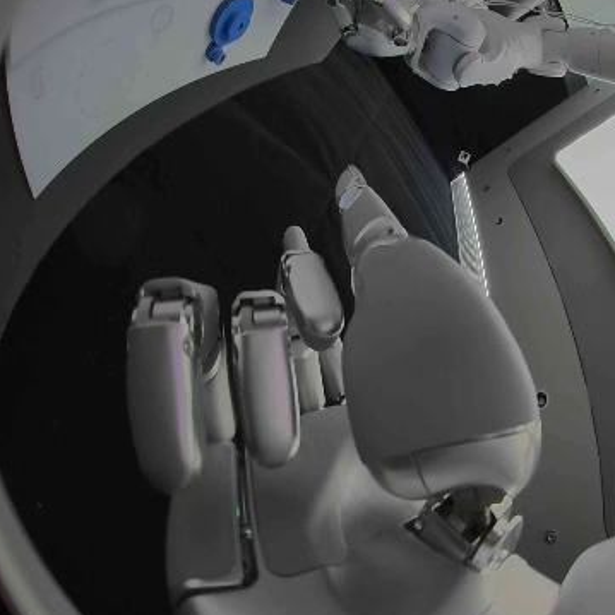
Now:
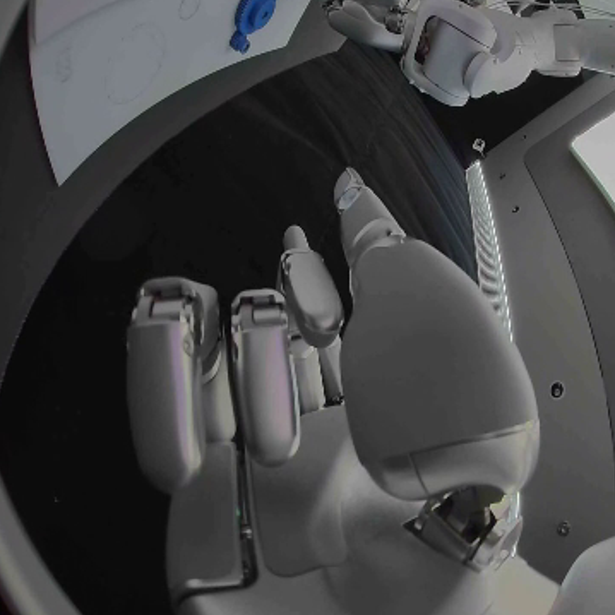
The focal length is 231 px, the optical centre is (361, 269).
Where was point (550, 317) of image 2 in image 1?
[533, 328]
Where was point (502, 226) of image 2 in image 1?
[486, 238]
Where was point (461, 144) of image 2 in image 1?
[446, 156]
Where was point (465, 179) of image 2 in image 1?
[449, 190]
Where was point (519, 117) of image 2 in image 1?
[505, 130]
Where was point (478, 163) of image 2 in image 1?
[463, 175]
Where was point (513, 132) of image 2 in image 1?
[498, 145]
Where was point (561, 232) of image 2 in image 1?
[544, 243]
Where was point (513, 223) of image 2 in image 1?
[496, 235]
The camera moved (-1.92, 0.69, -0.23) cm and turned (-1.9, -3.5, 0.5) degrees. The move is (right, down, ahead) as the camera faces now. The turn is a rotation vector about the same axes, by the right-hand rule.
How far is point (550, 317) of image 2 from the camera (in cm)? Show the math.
Match in image 1: (533, 328)
Lens distortion: too large to triangulate
Estimated depth ≈ 114.1 cm
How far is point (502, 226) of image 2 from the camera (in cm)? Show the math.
Match in image 1: (486, 238)
Lens distortion: too large to triangulate
Estimated depth ≈ 184.1 cm
